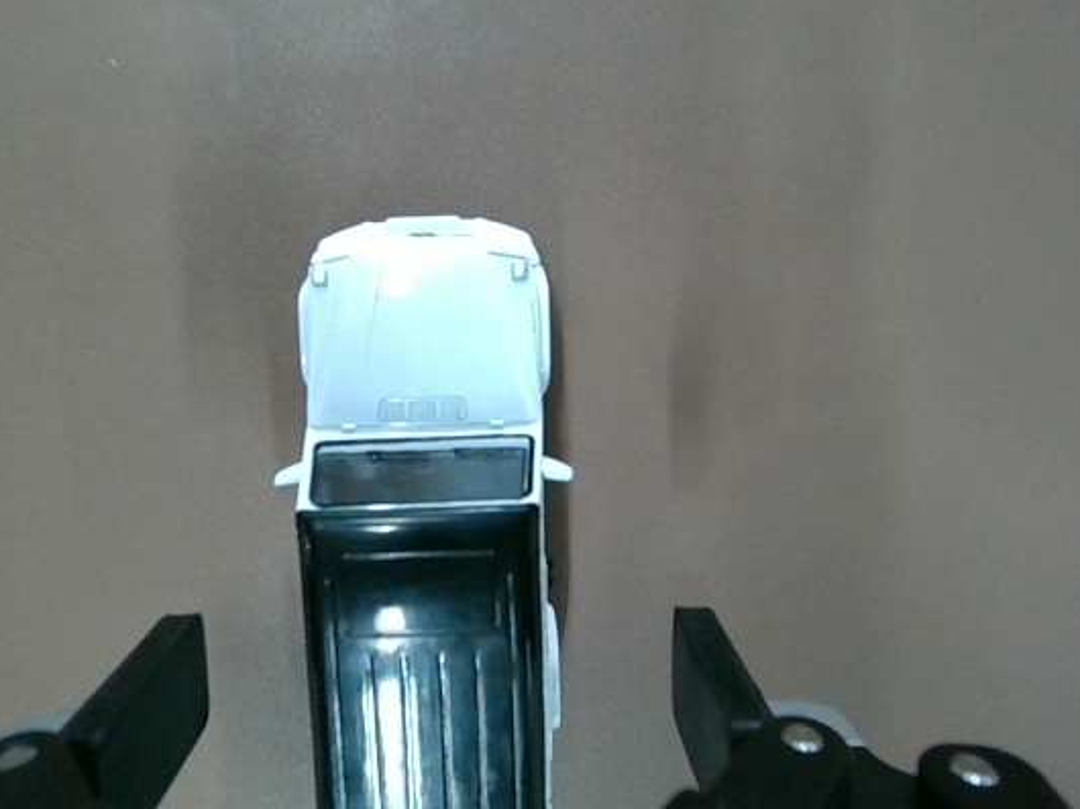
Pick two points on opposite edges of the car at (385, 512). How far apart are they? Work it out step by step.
Real size ≈ 4.4 cm
Opposite edges: (298, 512), (545, 512)
Size in the image = 545 - 298 = 247 px
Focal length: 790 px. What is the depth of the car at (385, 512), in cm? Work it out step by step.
Depth = focal length * real size / size in the image = 790 * 4.4 / 247 = 14.1 cm
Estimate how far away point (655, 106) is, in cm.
17.8
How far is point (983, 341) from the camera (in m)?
0.186
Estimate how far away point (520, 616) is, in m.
0.142
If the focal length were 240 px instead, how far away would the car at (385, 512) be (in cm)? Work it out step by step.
Depth = focal length * real size / size in the image = 240 * 4.4 / 247 = 4.3 cm
